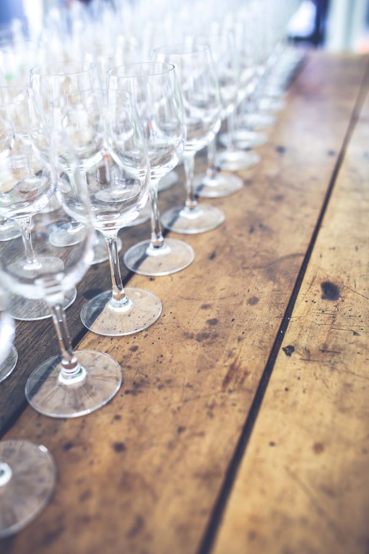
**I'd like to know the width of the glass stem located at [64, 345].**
0.9 centimeters

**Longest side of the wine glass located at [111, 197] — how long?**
19.8 centimeters

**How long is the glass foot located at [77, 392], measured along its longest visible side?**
7.0 centimeters

